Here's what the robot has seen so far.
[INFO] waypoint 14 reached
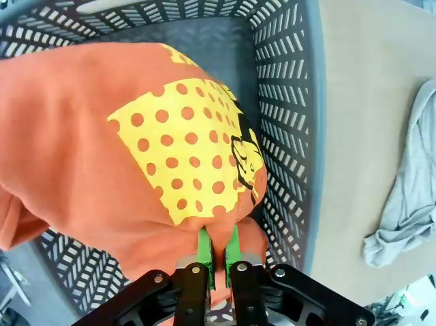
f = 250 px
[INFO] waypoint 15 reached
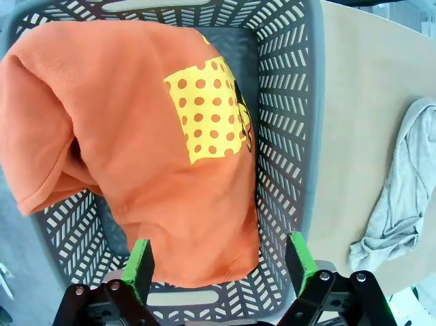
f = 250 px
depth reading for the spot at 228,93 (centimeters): 16.9
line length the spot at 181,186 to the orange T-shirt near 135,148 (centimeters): 5.6
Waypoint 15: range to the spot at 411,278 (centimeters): 45.3
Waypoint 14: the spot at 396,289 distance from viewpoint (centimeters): 42.5
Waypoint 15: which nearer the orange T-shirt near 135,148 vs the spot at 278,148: orange T-shirt near 135,148
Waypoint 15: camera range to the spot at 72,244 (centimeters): 21.0
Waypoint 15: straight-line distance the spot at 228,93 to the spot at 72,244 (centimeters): 20.7
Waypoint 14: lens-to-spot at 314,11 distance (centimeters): 11.1
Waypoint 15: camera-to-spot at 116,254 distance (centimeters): 30.8
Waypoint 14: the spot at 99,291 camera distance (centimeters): 23.8
